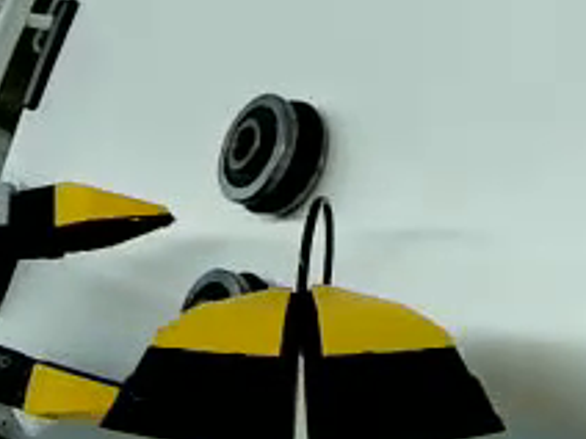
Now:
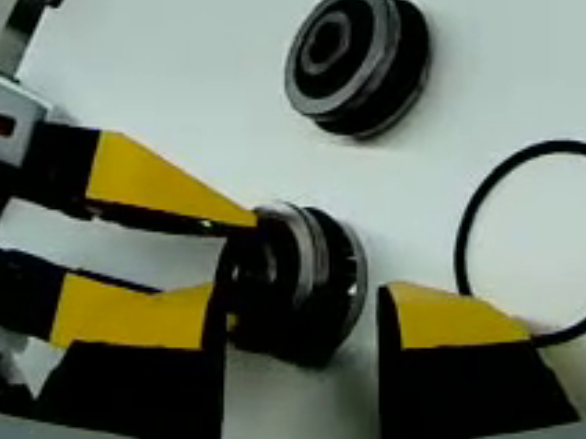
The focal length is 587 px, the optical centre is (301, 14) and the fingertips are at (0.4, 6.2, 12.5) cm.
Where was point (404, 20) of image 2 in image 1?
[302, 120]
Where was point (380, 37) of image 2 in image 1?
[282, 136]
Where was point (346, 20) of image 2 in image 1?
[257, 125]
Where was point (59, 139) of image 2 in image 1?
[33, 199]
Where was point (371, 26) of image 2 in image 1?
[275, 128]
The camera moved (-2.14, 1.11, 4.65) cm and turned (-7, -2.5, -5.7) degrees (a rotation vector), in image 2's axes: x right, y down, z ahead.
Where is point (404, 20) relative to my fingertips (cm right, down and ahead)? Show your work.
Match in image 1: (302, 120)
Lens distortion: small
With the camera's turn undone = (302, 120) rotated by (7, 2.5, 5.7) degrees = (321, 48)
Parallax in x = 321 - 404 = -83 px
Pixels from centre = 321 - 301 = 20 px
Depth = (focal length · move right - pixels from centre · move ahead) / parallax = (587 · (-2.14) - 20 · 4.65) / (-83) = (-1256.18 - 93) / (-83) = -1349.18 / (-83) = 16.3 cm
Right of the camera = (x - centre x) · depth / focal length = (404 - 301) · 16.3 / 587 = 2.9 cm
Down from the camera = (y - centre y) · depth / focal length = (20 - 14) · 16.3 / 587 = 0.2 cm
From the fingertips = (right, down, depth) - fingertips = (2.9, 0.2, 16.3) - (0.4, 6.2, 12.5) = (2.5, -6.0, 3.8) cm
Between the fingers? no
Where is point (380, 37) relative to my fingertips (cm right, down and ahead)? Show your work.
Match in image 1: (282, 136)
Lens distortion: small
With the camera's turn undone = (282, 136) rotated by (7, 2.5, 5.7) degrees = (299, 62)
Parallax in x = 299 - 380 = -81 px
Pixels from centre = 299 - 301 = -2 px
Depth = (focal length · move right - pixels from centre · move ahead) / parallax = (587 · (-2.14) - (-2) · 4.65) / (-81) = (-1256.18 - (-9.3)) / (-81) = -1246.88 / (-81) = 15.4 cm
Right of the camera = (x - centre x) · depth / focal length = (380 - 301) · 15.4 / 587 = 2.1 cm
Down from the camera = (y - centre y) · depth / focal length = (37 - 14) · 15.4 / 587 = 0.6 cm
From the fingertips = (right, down, depth) - fingertips = (2.1, 0.6, 15.4) - (0.4, 6.2, 12.5) = (1.7, -5.6, 2.9) cm
Between the fingers? no
